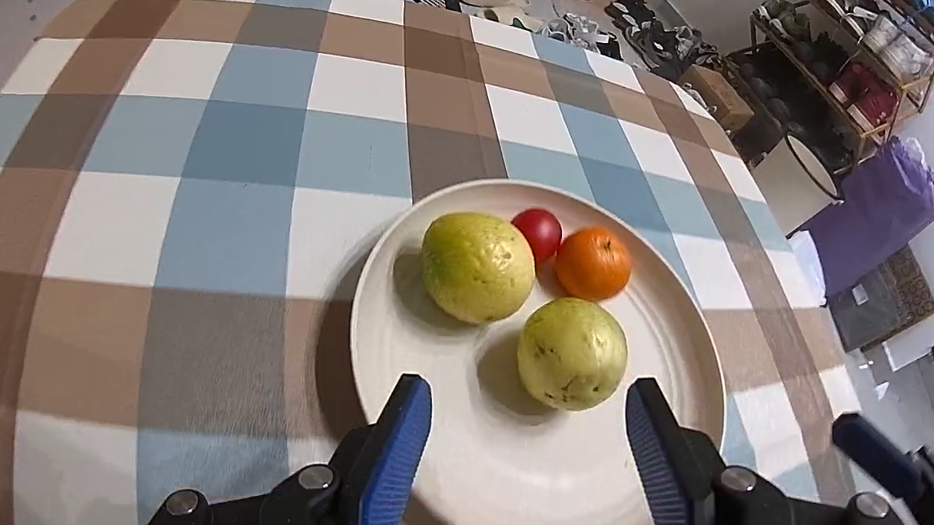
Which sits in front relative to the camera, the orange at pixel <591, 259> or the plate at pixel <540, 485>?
the plate
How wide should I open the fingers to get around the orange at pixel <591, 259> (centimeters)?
approximately 4.5 cm
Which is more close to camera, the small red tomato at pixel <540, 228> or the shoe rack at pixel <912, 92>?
the small red tomato
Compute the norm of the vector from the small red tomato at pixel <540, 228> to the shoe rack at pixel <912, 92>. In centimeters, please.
approximately 177.0 cm
